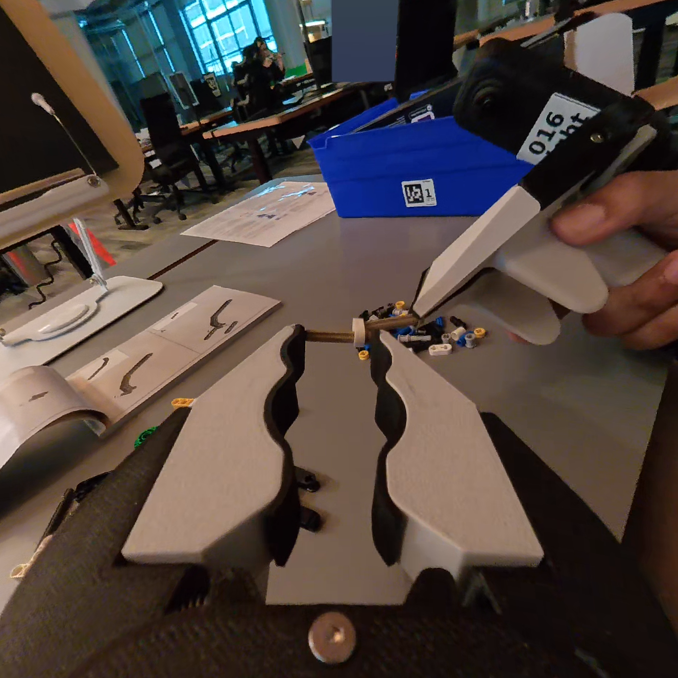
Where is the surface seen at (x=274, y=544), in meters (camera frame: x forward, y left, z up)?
(0.070, 0.012, -0.038)

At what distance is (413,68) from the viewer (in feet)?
7.277

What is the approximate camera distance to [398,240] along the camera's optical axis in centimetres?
45.0

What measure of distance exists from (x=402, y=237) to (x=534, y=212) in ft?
0.995

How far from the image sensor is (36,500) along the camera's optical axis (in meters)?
0.262

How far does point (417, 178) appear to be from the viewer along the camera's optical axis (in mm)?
454

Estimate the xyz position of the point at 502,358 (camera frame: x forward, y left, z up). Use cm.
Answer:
(25.5, -10.7, -1.4)

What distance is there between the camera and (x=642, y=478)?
0.177 meters

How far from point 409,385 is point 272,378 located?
3.6 cm

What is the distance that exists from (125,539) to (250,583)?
0.89 inches

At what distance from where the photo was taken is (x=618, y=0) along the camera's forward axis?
1.165m

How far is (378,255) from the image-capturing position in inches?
16.98

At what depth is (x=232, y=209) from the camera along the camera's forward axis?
2.530 feet

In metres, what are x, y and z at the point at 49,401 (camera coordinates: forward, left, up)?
(0.296, 0.218, -0.048)

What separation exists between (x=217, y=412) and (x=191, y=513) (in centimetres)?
2.8

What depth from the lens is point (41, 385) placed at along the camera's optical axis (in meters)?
0.319

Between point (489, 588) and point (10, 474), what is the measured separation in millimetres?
362
